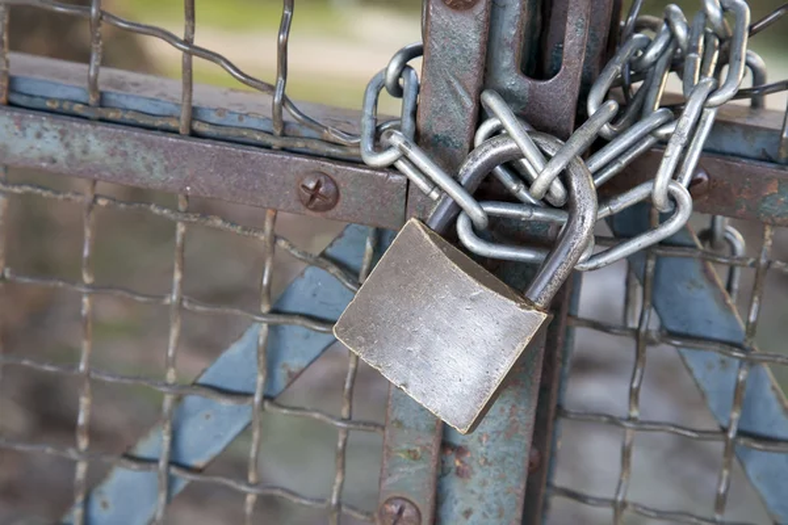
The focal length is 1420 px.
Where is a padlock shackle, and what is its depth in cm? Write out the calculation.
Pixel: (574, 205)
Endpoints: (481, 145), (578, 260)
Size in pixels = sqrt((578 - 481)^2 + (260 - 145)^2) = 150 px
Physical size ≈ 4.2 cm
Depth = focal length * physical size / size in pixels = 1420 * 4.2 / 150 = 39.8 cm
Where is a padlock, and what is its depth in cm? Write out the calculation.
Pixel: (460, 299)
Endpoints: (394, 383), (573, 160)
Size in pixels = sqrt((573 - 394)^2 + (383 - 160)^2) = 286 px
Physical size ≈ 7.9 cm
Depth = focal length * physical size / size in pixels = 1420 * 7.9 / 286 = 39.2 cm
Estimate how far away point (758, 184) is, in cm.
43.0
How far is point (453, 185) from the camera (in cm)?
39.2
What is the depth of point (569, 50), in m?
0.405
